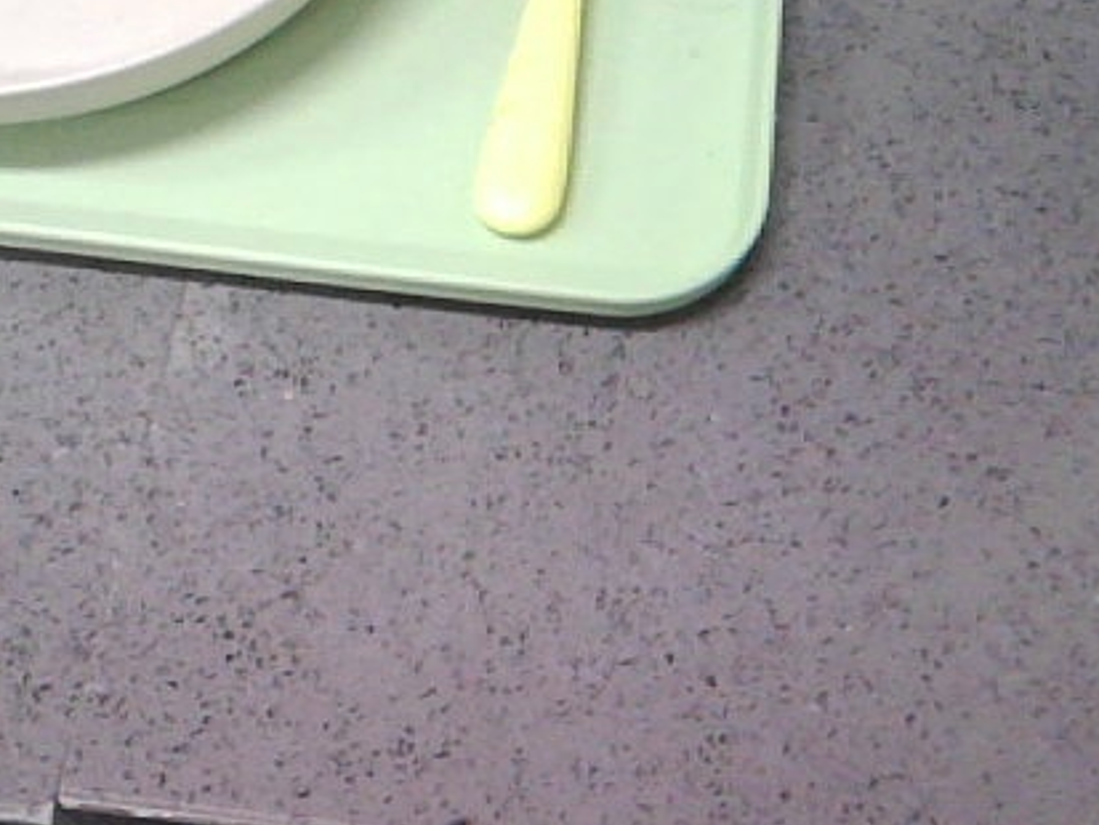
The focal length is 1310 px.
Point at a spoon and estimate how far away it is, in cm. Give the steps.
Position in the image: (525, 147)
Edges: (495, 107), (574, 120)
Size in the image = sqrt((574 - 495)^2 + (120 - 107)^2) = 80 px
Physical size ≈ 2.1 cm
Distance = focal length * physical size / size in the image = 1310 * 2.1 / 80 = 34.4 cm
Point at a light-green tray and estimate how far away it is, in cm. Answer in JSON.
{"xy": [312, 161], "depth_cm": 34.1}
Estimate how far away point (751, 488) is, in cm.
30.1
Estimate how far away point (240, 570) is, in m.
0.30
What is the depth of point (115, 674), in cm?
28.9
